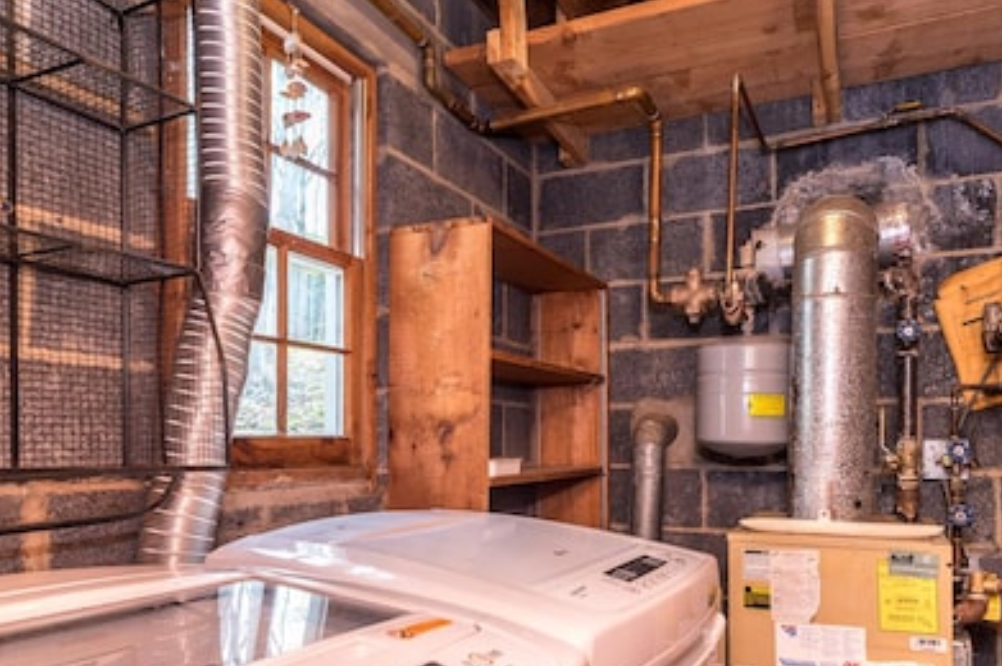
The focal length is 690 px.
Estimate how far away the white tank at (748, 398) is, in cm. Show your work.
Endpoints: (743, 336), (743, 459)
Real span: about 34.1 cm
Apparent span = 459 - 336 = 123 px
Distance from the camera = focal length * real span / apparent span = 690 * 34.1 / 123 = 191.3 cm
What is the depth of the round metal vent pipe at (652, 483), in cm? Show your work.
Endpoints: (658, 411), (638, 537)
Real span: about 38.9 cm
Apparent span = sqrt((658 - 638)^2 + (537 - 411)^2) = 128 px
Distance from the camera = focal length * real span / apparent span = 690 * 38.9 / 128 = 209.7 cm
